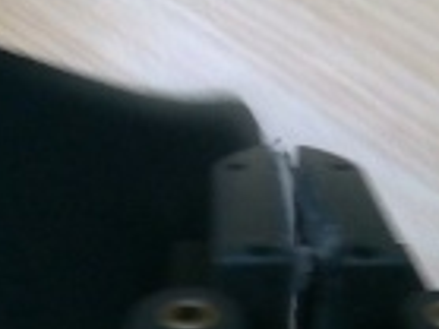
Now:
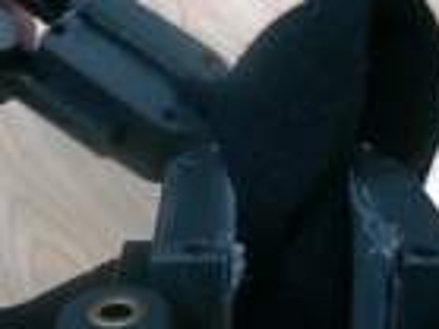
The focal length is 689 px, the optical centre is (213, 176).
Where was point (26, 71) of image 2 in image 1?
moved
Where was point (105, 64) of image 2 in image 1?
out of view
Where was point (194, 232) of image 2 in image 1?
on the gripper
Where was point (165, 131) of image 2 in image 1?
moved
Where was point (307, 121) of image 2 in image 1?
moved
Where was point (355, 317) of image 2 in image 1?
on the gripper
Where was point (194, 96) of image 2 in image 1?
moved
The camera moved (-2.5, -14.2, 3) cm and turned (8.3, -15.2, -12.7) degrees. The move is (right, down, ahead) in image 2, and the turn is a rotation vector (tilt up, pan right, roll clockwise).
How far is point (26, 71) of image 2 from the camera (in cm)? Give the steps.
In image 1: it moved, so can't triangulate
Depth ≈ 13.8 cm
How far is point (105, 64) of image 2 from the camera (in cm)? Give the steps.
In image 1: out of view, so can't triangulate
Depth ≈ 13.8 cm
